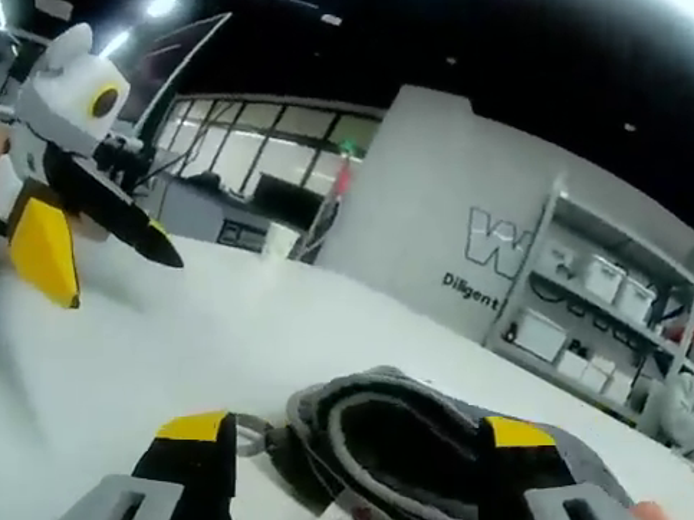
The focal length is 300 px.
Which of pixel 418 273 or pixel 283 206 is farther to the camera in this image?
pixel 283 206

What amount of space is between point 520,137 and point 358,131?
78.70 inches

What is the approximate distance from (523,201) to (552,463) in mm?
2807

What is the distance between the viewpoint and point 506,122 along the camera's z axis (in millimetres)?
2417

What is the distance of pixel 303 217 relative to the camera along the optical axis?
3589mm

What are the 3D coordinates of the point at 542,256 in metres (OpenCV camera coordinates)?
(1.371, -0.047, 1.826)

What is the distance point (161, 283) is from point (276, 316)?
5.84 inches

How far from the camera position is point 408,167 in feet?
8.945

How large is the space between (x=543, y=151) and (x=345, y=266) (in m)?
2.228

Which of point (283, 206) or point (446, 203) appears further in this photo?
point (283, 206)

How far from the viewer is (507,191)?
2418 millimetres

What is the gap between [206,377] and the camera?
18.5cm

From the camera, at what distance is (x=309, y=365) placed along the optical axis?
28.1cm

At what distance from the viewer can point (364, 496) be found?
110 millimetres

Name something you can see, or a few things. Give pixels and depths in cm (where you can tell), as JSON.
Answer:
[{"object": "bench", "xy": [158, 338], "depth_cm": 19.7}, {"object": "folded towel", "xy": [410, 461]}]

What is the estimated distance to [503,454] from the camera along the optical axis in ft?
0.221

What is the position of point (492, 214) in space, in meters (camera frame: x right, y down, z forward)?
(1.277, -0.416, 2.459)

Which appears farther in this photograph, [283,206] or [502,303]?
[283,206]
